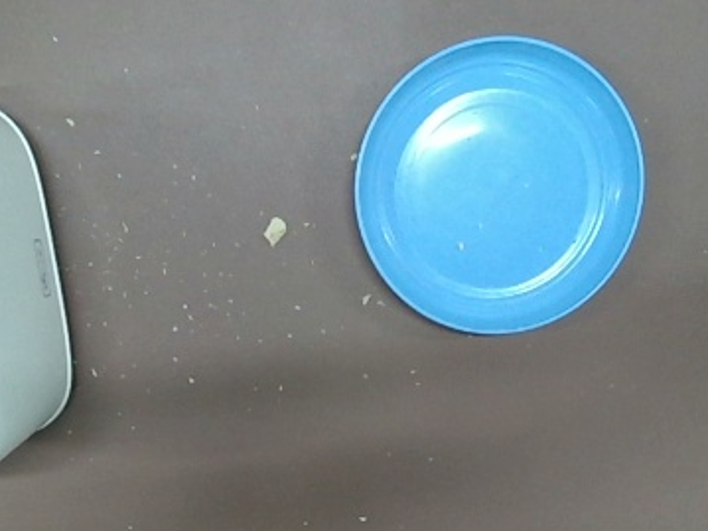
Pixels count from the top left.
Could you tell me the width of the blue plate? Measure in cm. Format: JSON

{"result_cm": 19.9}

What distance is the blue plate from the camera at? Measure in cm. Format: JSON

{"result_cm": 52.9}

